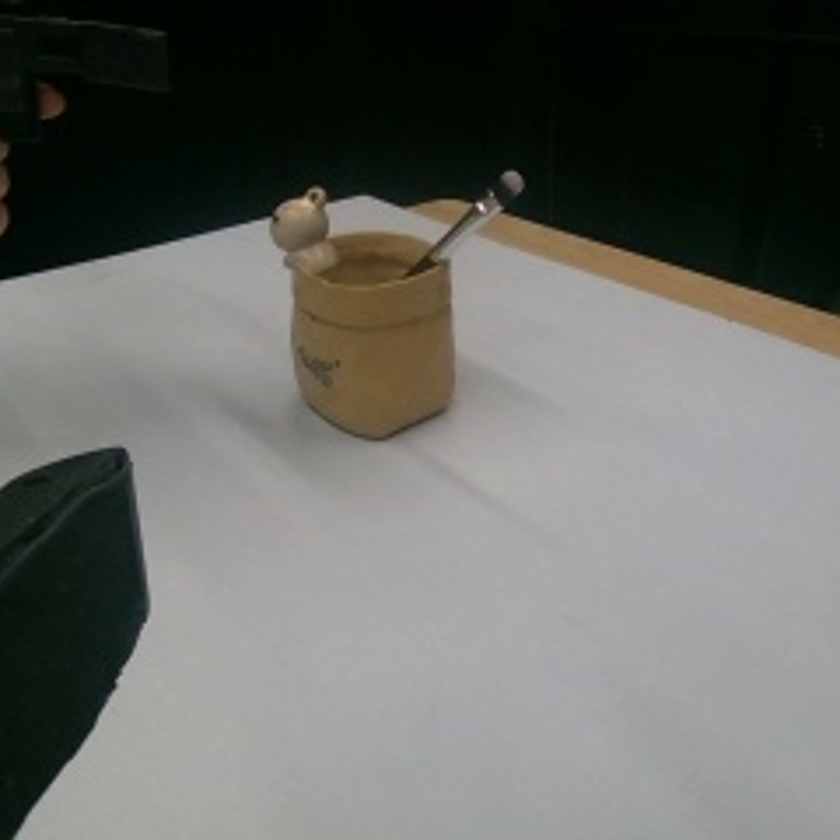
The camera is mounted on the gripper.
For my lab report, what is the width of the cup in metres?
=> 0.076 meters.
